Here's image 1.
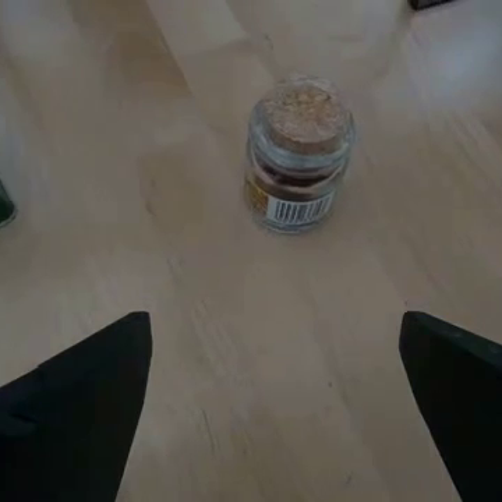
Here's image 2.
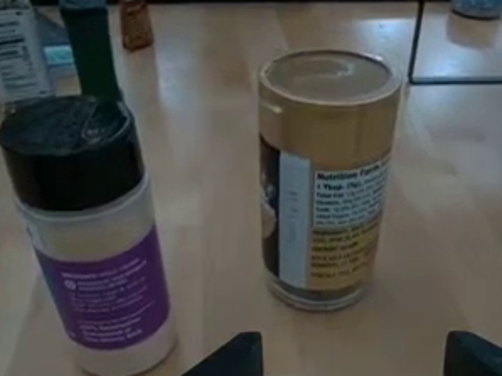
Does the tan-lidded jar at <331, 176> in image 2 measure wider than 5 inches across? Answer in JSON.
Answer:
{"result": false}
